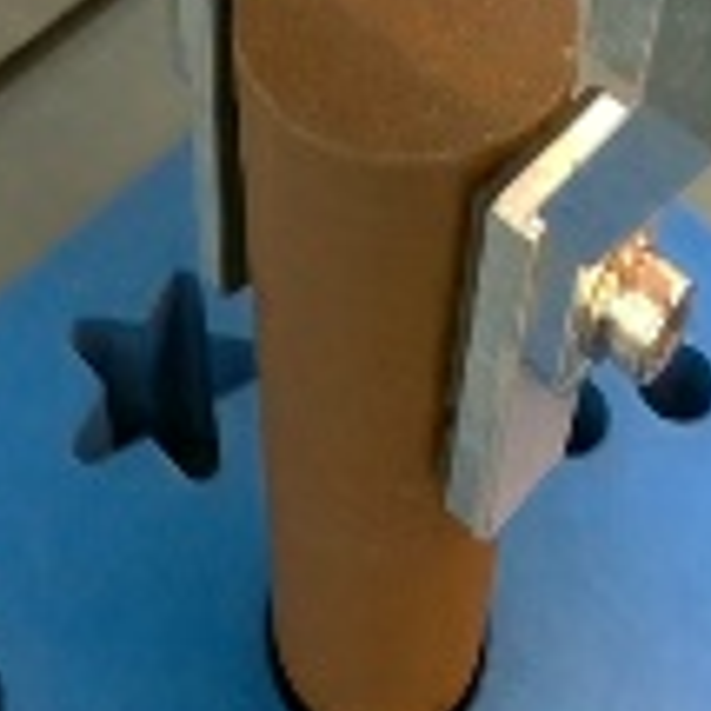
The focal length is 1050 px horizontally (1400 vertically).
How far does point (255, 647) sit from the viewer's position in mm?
195

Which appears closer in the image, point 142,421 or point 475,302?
point 475,302

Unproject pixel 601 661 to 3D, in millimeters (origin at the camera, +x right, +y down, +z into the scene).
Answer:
(47, 44, 197)

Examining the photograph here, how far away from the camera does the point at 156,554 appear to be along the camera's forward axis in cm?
20.5

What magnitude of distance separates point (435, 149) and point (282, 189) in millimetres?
19

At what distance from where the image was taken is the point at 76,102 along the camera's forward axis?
348mm

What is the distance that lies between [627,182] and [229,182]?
5.9 cm

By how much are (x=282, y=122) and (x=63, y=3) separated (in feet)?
0.871

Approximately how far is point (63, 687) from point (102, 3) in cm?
23.3

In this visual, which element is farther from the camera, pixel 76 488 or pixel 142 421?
pixel 142 421

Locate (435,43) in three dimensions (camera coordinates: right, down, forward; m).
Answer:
(0.009, -0.027, 0.127)

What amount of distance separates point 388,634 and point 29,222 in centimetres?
19.7

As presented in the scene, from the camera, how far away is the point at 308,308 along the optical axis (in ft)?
0.433

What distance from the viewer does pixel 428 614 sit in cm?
16.4

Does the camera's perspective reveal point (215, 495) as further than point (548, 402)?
Yes

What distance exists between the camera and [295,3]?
0.429 feet

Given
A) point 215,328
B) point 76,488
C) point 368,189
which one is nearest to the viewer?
point 368,189

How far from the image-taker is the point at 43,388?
22.5 centimetres

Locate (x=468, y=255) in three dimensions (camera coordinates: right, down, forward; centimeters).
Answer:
(1.3, -0.8, 12.5)

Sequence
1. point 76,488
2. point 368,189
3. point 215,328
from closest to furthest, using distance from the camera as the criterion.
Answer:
point 368,189 → point 76,488 → point 215,328

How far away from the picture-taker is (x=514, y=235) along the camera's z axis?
114mm

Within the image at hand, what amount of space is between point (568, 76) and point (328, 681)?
8.8 centimetres

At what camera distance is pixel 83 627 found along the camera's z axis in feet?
0.641
